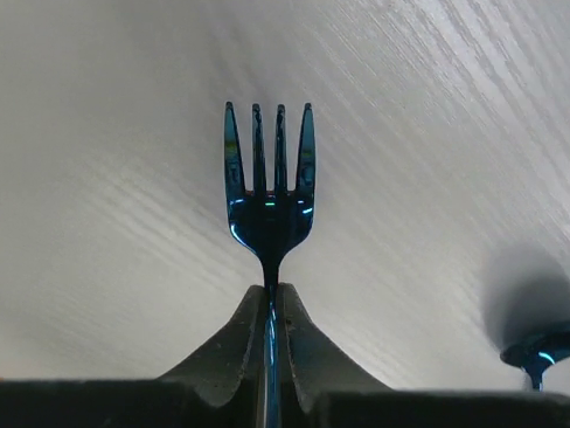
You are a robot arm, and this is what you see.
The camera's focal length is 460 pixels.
Operator: how much further is the surface at (x=352, y=338) than the surface at (x=401, y=139) from the cam
In inches, please. A rough figure will do. Digits only.
Robot: 2
Operator: From the camera, how far is the surface at (x=534, y=168) (inches)? A rough figure will do. Digits only.
Robot: 6
Operator: What's the additional depth of the surface at (x=526, y=386) compared with the surface at (x=179, y=197) (inches)? A rough figure will do. Digits only.
Robot: 2
Operator: Please report the distance between the lens and the surface at (x=374, y=326). In inches, please. A rough figure will do. Digits only.
Robot: 7
Operator: What's the depth of the surface at (x=178, y=345) in this frame (inches)? A rough figure will do. Digits only.
Robot: 7
